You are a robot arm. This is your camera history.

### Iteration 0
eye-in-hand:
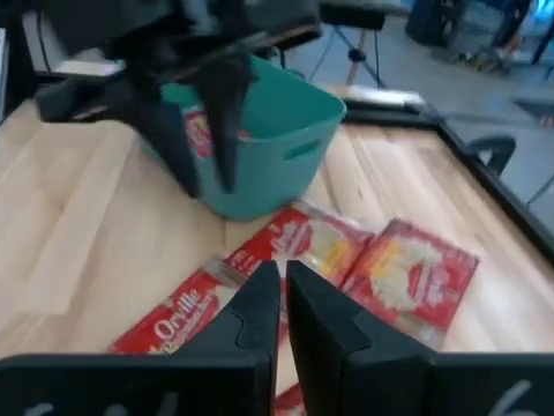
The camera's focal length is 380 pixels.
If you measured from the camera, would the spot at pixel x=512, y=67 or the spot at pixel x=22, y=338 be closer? The spot at pixel x=22, y=338.
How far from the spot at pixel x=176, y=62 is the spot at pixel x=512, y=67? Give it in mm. About 5000 mm.

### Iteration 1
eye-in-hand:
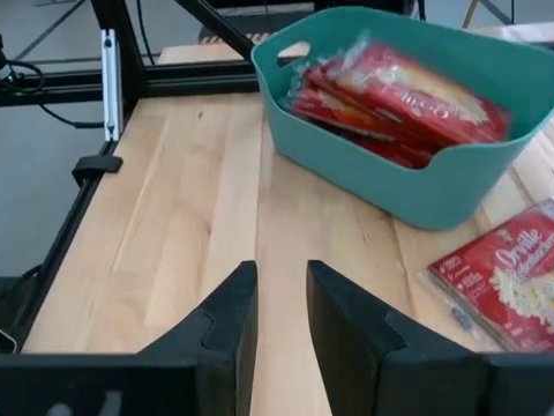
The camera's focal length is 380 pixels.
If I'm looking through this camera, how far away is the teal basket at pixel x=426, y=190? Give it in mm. About 325 mm.
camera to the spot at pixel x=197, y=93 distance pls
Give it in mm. About 569 mm.
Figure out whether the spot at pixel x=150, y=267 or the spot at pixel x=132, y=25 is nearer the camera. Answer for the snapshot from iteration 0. The spot at pixel x=132, y=25.

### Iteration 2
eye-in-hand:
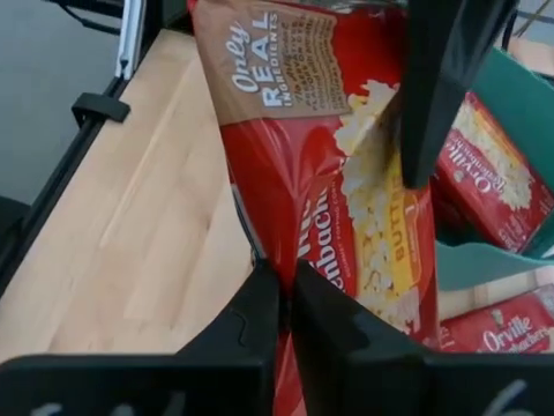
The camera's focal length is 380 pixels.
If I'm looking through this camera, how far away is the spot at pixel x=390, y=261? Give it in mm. About 135 mm.
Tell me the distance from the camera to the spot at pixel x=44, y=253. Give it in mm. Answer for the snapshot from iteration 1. About 366 mm.
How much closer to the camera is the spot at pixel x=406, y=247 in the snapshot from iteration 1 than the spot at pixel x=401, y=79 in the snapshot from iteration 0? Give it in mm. 3087 mm.
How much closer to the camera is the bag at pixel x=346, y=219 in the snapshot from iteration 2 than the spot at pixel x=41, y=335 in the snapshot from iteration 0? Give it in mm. 170 mm.
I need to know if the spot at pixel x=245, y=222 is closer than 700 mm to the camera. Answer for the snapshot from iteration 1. Yes.
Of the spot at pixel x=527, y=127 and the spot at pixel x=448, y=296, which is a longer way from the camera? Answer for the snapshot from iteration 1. The spot at pixel x=527, y=127.
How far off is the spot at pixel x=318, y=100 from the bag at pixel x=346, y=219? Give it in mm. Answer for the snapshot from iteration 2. About 39 mm.
